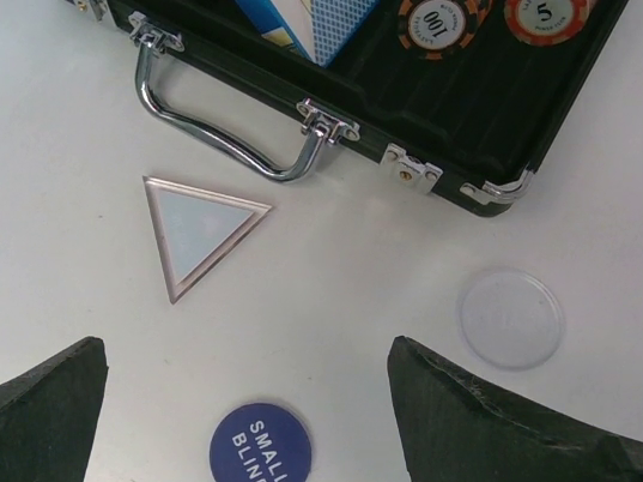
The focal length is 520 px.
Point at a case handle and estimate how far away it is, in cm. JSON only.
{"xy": [325, 128], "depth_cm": 24.9}
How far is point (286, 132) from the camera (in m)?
0.283
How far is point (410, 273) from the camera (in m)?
0.260
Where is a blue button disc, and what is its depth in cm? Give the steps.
Location: (261, 449)
Endpoints: (210, 456), (311, 456)
Size in the image = 311 - 210 = 101 px
Actual size: about 4.8 cm
Distance = focal length * actual size / size in the image = 520 * 4.8 / 101 = 24.7 cm
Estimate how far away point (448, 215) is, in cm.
26.7
